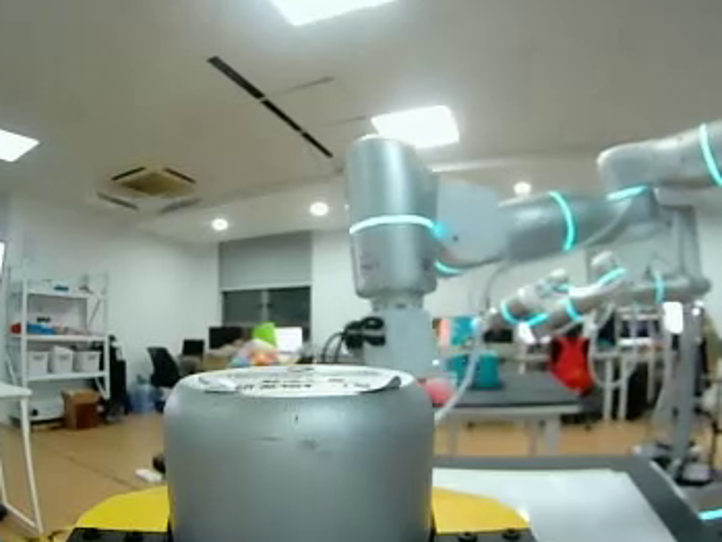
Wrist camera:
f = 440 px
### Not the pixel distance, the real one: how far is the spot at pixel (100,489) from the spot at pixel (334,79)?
3.04 m

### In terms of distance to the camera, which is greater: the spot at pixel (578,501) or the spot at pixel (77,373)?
The spot at pixel (77,373)

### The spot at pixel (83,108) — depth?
2.54 m

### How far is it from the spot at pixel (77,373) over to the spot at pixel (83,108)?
2.81 m

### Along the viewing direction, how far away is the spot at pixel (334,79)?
2.70 m

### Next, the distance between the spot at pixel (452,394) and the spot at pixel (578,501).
1.10 m

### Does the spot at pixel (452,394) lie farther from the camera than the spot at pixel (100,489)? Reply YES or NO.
NO

